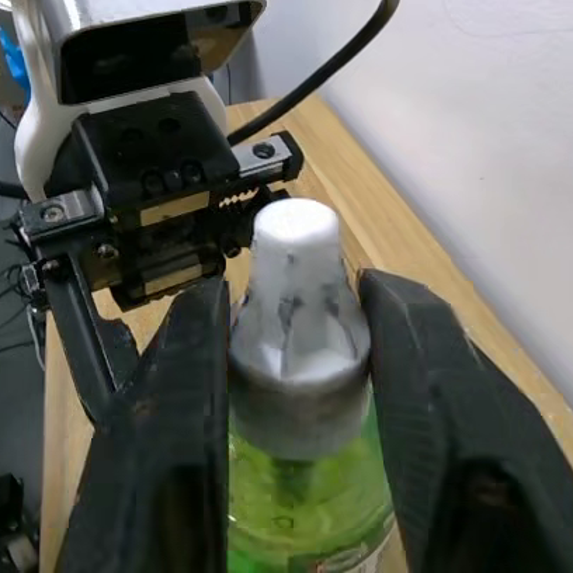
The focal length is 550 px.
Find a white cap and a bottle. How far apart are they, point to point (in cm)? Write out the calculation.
White cap: at (299, 344), depth ~ 8.7 cm
Bottle: at (309, 489), depth ~ 10.1 cm
Difference across the image ~ 2.9 cm
Depth difference = 10.1 - 8.7 = 1.4 cm
Distance = sqrt(difference across the image**2 + depth difference**2) = sqrt(2.9**2 + 1.4**2) = 3.2 cm
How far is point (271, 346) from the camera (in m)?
0.09
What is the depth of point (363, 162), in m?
0.50
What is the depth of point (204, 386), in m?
0.07
